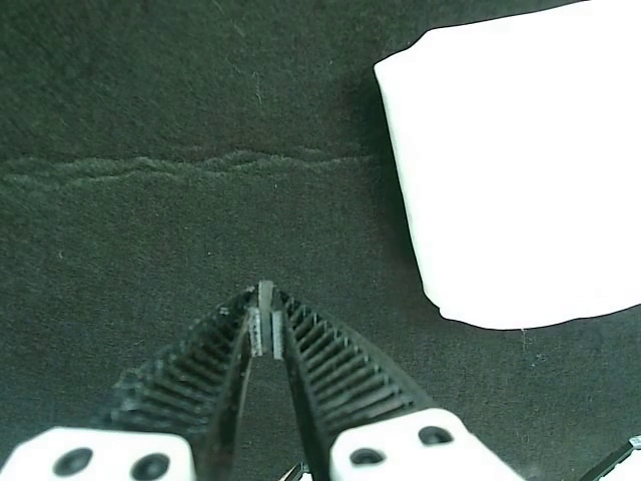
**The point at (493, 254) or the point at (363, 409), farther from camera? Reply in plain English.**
The point at (493, 254) is further.

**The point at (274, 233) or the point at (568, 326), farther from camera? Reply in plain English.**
The point at (568, 326) is further.

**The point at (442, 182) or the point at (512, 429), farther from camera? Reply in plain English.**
The point at (512, 429) is further.

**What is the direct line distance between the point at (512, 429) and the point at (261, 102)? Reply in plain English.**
Roughly 0.255 m.

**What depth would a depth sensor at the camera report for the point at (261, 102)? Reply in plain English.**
0.188 m or so.

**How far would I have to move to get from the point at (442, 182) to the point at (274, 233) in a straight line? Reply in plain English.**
Best guess: 0.079 m.

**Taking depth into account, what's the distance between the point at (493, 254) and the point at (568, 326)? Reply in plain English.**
I'd say 0.085 m.

